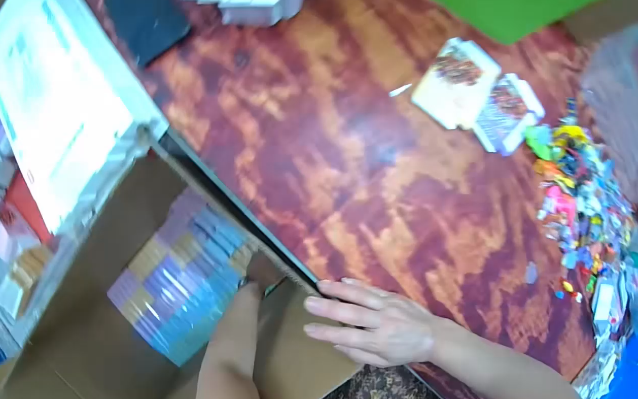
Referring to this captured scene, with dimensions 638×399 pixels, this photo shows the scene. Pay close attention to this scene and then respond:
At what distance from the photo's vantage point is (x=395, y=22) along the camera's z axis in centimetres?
35.2

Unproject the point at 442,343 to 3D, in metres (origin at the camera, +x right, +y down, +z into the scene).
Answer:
(0.139, 0.156, 0.299)

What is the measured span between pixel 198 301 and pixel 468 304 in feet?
2.350

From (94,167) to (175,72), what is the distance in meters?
0.141

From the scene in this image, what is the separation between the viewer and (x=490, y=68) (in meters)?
0.368

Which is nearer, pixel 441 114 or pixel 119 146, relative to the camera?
pixel 119 146

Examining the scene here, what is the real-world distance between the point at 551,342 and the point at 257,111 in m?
0.583

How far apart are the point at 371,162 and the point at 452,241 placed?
140 millimetres

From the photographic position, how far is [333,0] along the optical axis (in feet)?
1.117

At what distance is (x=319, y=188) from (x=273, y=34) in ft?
0.631

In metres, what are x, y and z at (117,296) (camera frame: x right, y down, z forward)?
(-0.612, 0.272, 0.769)

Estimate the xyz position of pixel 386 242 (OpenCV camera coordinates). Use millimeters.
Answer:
(76, 47, 345)

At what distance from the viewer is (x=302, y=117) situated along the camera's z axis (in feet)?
1.103

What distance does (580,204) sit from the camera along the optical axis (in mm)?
377

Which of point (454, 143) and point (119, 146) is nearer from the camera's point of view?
point (119, 146)

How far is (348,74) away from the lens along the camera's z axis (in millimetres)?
342

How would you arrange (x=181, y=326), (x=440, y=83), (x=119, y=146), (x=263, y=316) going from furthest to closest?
(x=181, y=326), (x=263, y=316), (x=440, y=83), (x=119, y=146)

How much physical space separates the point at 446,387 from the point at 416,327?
16.0cm

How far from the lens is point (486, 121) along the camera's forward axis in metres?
0.363

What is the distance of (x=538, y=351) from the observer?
384mm

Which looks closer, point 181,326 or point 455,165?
point 455,165

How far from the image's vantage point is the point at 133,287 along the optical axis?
2.544 feet

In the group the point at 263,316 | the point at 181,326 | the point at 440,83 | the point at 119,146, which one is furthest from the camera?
the point at 181,326
